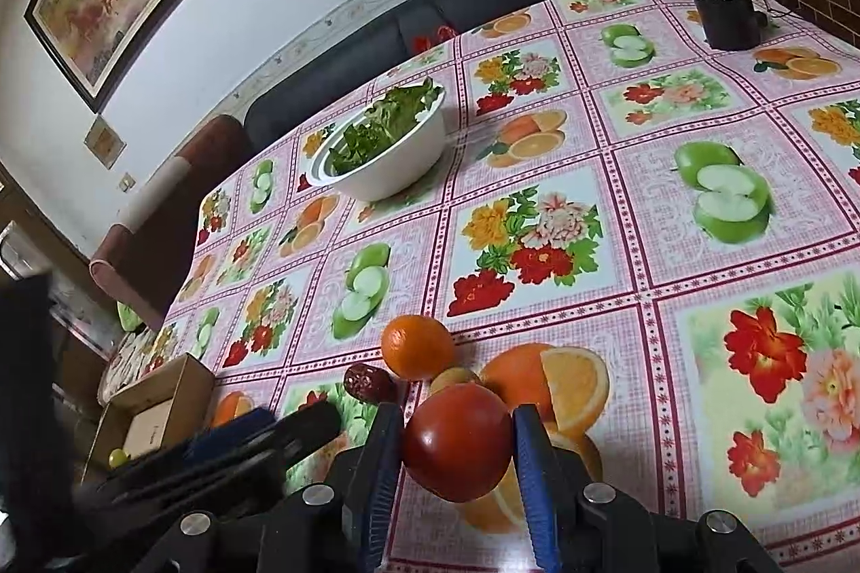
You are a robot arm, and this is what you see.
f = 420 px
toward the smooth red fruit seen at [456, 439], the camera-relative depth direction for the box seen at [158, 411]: closer
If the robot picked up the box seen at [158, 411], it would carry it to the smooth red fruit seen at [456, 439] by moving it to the right in the frame.
